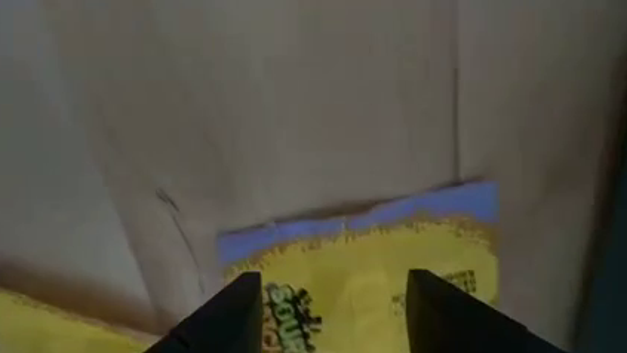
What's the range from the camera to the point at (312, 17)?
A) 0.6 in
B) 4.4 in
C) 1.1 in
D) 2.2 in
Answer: B
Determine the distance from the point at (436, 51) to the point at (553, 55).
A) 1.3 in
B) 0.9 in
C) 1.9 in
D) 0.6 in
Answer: A
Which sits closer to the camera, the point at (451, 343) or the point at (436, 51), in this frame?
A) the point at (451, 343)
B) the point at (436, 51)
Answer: A
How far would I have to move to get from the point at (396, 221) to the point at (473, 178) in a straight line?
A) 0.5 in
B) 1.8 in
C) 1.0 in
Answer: C
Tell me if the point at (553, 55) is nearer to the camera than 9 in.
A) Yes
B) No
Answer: A
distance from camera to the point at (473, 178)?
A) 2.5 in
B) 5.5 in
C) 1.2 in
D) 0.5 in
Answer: B
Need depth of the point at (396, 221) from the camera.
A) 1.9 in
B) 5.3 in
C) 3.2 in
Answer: B
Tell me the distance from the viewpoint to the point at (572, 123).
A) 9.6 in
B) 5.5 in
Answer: B
